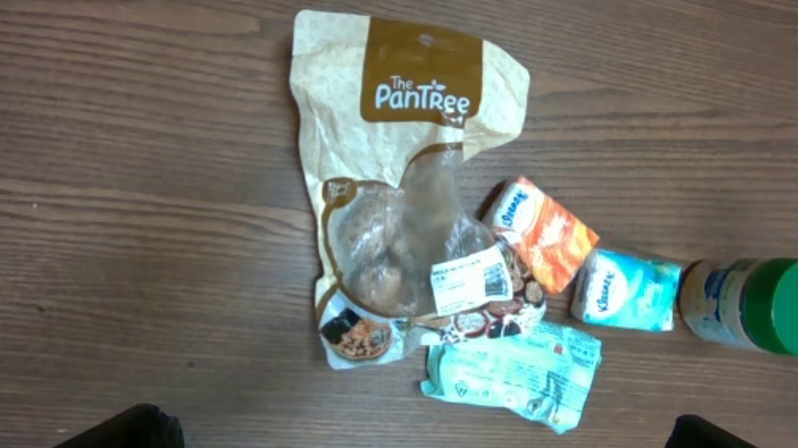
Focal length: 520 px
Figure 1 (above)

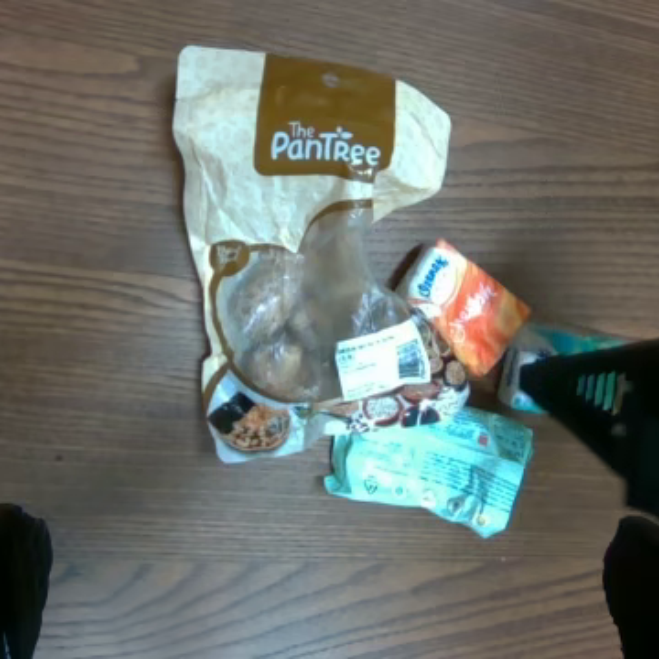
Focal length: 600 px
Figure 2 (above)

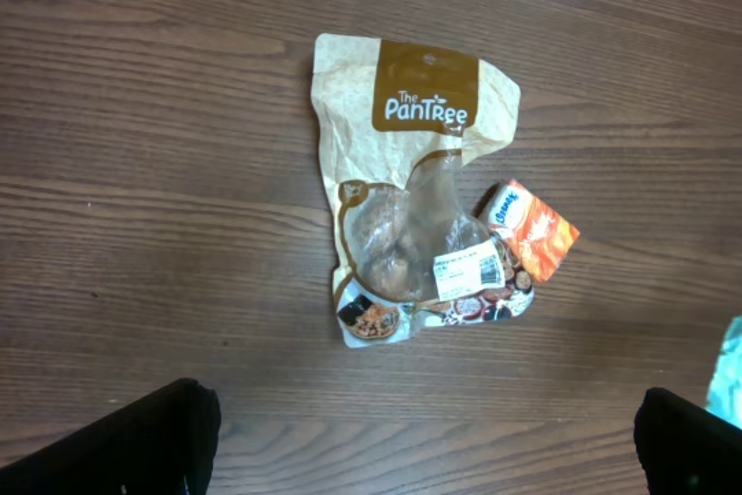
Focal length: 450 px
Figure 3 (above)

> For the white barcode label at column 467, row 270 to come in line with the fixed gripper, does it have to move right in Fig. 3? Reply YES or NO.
NO.
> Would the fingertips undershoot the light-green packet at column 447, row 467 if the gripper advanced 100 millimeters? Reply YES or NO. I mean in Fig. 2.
YES.
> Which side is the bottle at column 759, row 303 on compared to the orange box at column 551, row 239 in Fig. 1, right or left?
right
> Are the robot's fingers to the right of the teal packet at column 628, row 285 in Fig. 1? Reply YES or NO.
NO.
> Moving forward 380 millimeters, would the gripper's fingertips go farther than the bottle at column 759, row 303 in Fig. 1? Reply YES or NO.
YES.
